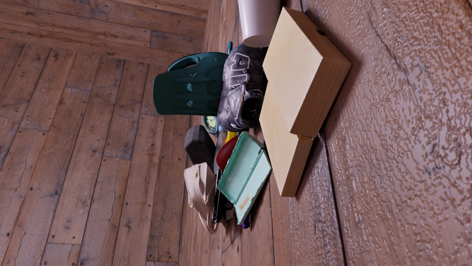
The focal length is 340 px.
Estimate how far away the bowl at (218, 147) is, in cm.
110.3
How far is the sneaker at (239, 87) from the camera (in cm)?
83.0
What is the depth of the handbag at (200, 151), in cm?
127.9
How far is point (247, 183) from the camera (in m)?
0.78
